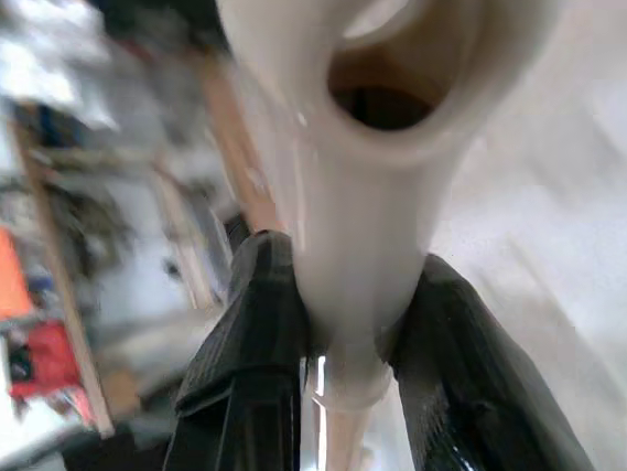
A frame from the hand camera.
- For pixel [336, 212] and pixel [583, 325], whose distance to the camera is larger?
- pixel [583, 325]
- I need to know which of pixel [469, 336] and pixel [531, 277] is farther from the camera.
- pixel [531, 277]
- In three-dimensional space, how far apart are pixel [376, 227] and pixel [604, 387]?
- 94.1 cm
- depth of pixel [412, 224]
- 6.3 cm
